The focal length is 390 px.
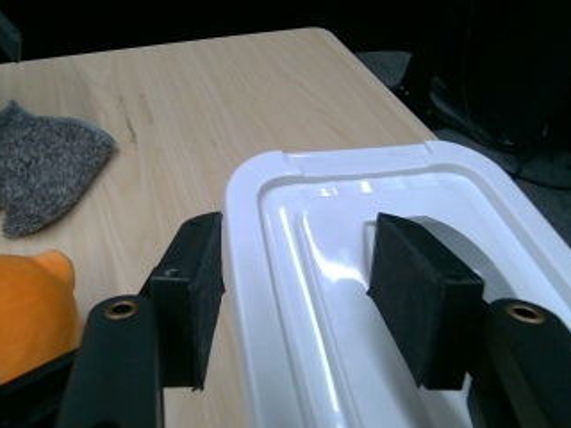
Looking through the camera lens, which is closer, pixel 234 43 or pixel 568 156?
pixel 234 43

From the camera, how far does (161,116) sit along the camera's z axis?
1.442ft

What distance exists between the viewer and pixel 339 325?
16.5 centimetres

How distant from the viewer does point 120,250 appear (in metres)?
0.322

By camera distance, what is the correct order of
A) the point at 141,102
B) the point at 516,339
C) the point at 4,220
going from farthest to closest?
1. the point at 141,102
2. the point at 4,220
3. the point at 516,339

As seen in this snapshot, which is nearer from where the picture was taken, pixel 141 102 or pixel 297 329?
pixel 297 329

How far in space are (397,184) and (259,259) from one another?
0.327 feet

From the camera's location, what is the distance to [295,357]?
15.3 centimetres

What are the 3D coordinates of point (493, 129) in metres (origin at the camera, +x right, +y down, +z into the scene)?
(0.817, -0.335, 1.580)

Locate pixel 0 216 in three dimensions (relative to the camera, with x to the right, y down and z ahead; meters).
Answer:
(-0.253, 0.002, 0.327)

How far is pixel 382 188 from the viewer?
225mm

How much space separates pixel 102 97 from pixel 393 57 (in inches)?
61.96

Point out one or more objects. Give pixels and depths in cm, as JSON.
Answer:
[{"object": "white lid", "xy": [454, 179], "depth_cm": 23.8}, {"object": "grey fuzzy cloth", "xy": [8, 175], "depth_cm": 31.1}]

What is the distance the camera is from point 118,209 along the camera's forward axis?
349mm

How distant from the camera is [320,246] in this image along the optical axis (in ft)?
0.621

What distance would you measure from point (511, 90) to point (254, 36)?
4.071 feet

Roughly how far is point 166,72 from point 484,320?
0.510 meters

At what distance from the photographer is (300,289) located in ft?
0.572
